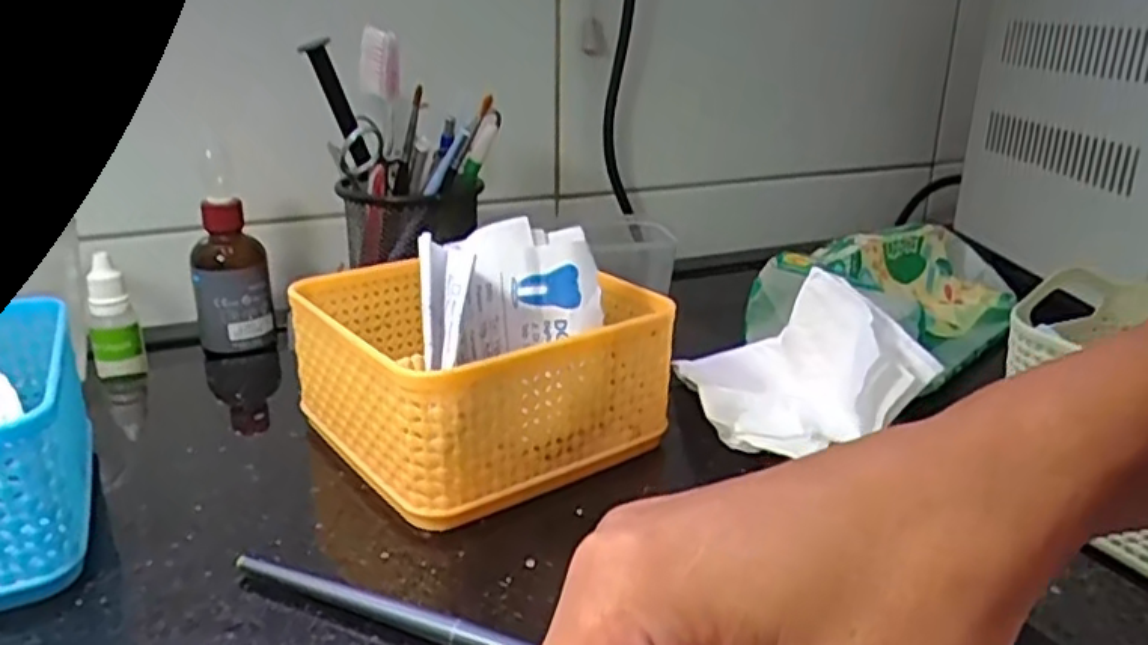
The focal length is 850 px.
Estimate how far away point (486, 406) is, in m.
0.348
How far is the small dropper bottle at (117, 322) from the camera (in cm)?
46.1
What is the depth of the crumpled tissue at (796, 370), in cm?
39.0
